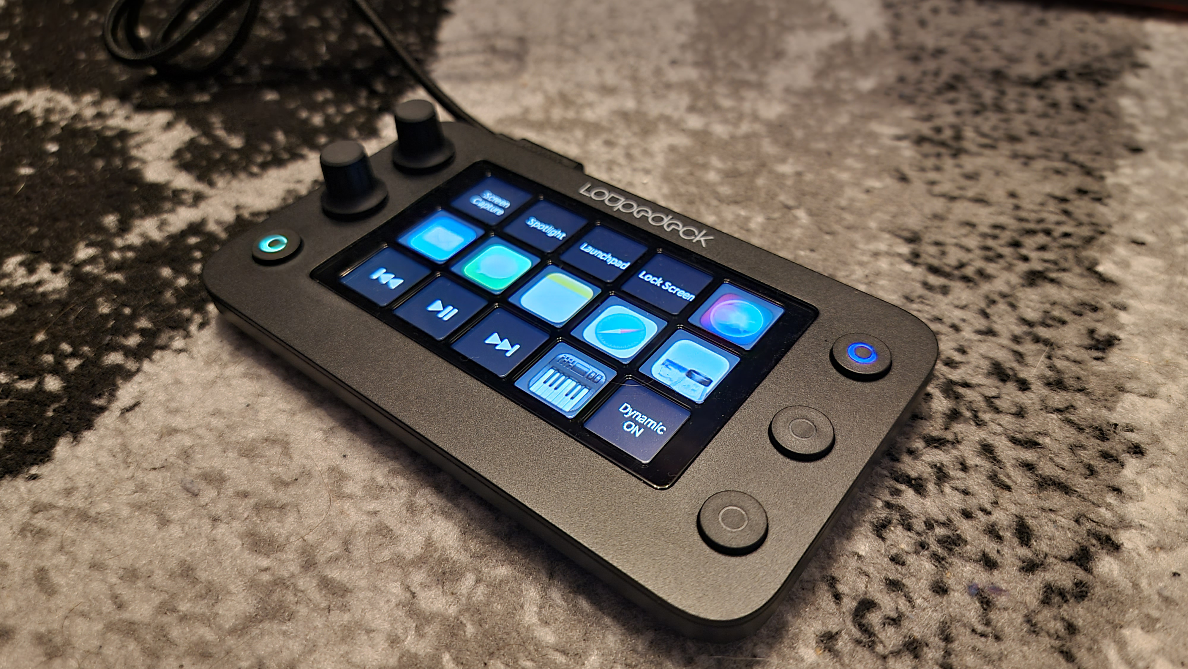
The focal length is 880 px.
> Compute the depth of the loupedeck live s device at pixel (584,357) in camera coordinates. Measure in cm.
Around 17.6 centimeters.
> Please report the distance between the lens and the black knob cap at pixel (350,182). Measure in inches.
Somewhere near 7.8 inches.
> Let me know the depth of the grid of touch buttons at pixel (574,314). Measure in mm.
It's roughly 184 millimeters from the lens.
